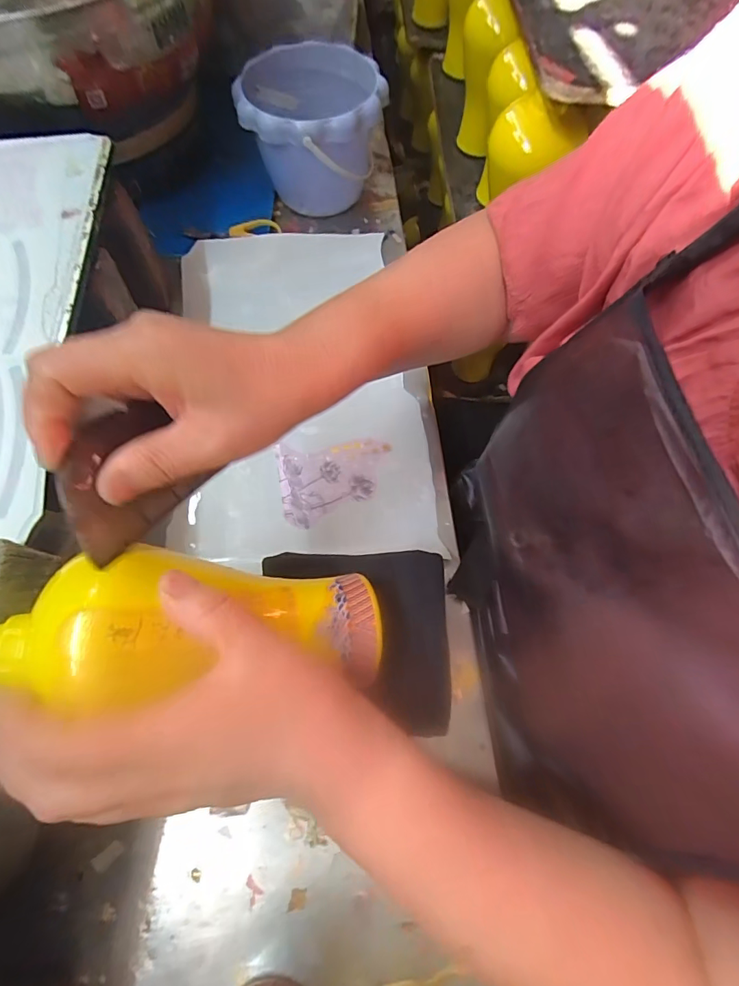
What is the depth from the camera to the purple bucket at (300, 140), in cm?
50.8
